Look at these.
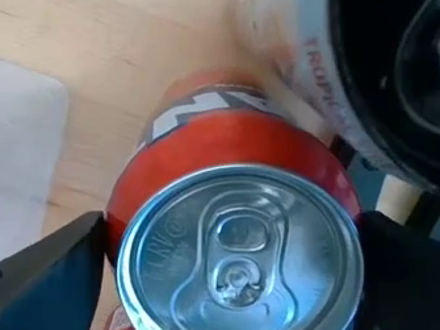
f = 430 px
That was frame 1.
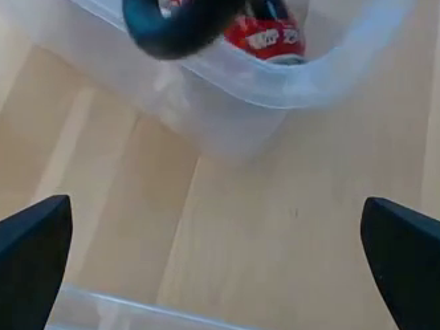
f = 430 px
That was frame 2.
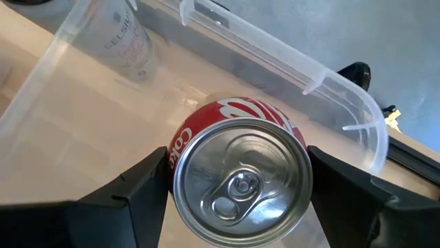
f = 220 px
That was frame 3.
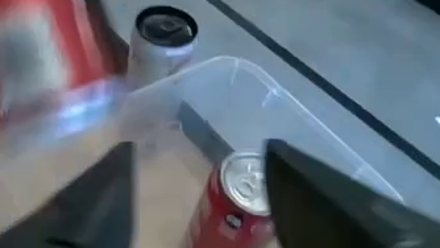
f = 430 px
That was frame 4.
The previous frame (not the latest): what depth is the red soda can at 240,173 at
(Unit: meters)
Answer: ~0.089 m
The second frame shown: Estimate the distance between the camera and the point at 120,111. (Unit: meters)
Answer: ~0.287 m
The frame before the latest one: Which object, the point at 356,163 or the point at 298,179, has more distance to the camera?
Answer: the point at 356,163
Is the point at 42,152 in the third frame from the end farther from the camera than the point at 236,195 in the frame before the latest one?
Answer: yes
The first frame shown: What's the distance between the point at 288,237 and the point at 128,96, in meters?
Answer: ~0.134 m
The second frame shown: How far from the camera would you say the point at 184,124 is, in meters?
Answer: ~0.271 m
